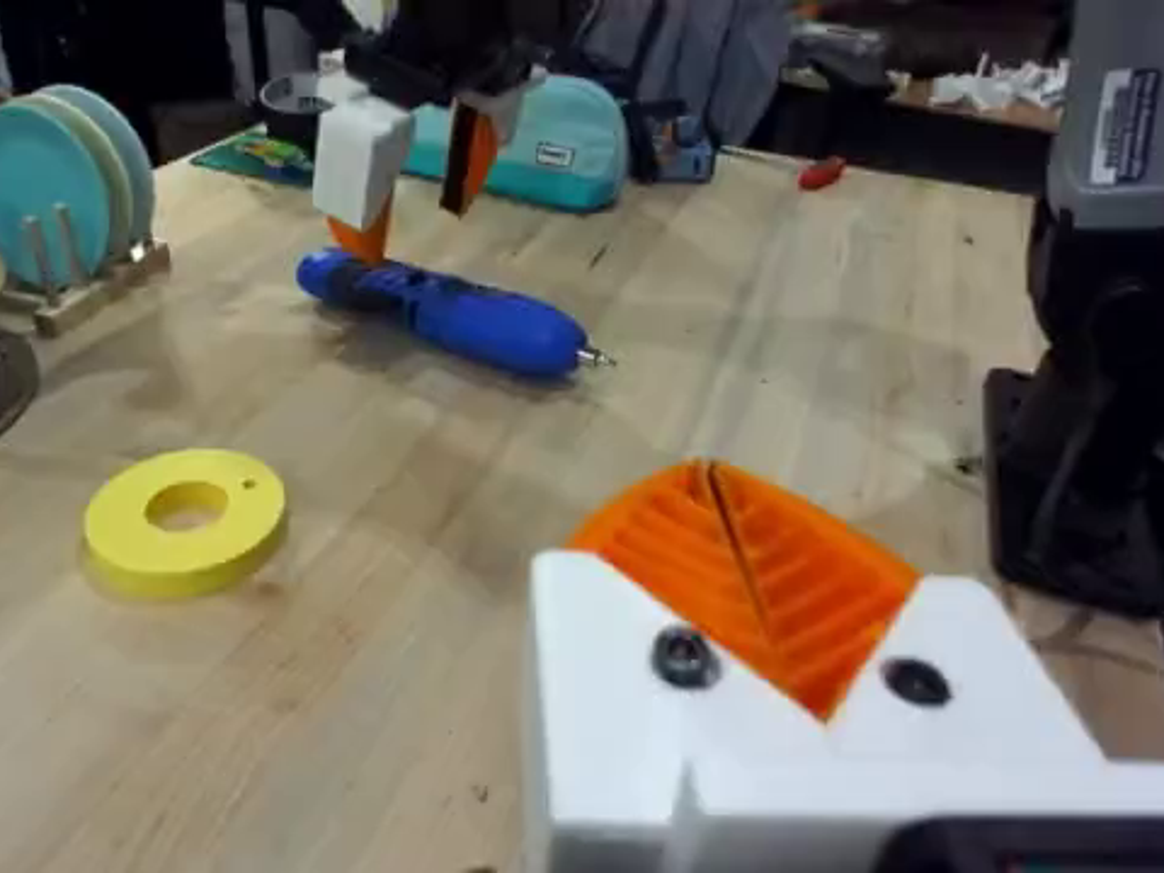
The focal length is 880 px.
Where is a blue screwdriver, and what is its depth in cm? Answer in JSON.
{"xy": [493, 326], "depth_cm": 51.8}
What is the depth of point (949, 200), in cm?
82.7
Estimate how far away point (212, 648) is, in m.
0.358
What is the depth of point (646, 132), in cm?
83.0
